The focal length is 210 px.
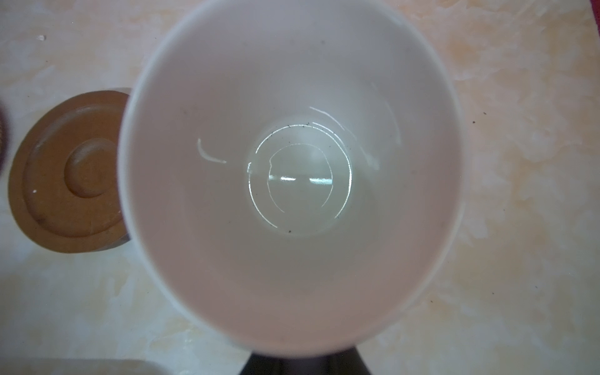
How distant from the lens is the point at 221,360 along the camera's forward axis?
0.14 meters

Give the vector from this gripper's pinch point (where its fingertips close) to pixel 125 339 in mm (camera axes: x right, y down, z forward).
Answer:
(-115, 45, 42)

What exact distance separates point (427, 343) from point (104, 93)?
0.28 metres

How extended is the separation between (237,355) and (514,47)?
323 millimetres

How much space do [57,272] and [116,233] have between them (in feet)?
0.17

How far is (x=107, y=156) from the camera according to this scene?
153mm

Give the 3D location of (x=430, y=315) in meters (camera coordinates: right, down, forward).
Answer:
(0.087, 0.083, 0.141)

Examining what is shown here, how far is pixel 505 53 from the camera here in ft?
0.61

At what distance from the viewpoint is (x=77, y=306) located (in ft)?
0.46

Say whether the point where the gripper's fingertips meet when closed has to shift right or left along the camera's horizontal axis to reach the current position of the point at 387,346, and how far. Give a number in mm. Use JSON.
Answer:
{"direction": "right", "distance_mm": 56}

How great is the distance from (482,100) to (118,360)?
0.32 m

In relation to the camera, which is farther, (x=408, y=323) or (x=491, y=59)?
(x=491, y=59)

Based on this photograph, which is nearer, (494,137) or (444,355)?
(444,355)

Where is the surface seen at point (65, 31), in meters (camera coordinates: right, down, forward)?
(-0.208, -0.123, 0.185)

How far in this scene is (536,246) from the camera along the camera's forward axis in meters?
0.15

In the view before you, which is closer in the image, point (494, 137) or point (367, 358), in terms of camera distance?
point (367, 358)

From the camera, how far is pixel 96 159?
0.15m

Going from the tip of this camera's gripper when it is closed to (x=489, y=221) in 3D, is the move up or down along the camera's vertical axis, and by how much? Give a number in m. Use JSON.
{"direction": "up", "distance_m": 0.023}

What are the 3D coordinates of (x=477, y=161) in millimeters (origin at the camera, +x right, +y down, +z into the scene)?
(137, -15, 163)

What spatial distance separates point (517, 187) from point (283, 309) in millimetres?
196

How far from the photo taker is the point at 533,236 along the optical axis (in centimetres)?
15.2

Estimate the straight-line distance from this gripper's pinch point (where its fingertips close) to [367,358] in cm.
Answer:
8.0

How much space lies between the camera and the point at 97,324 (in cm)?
13.8

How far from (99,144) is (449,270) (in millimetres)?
266

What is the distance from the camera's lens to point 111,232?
140 millimetres
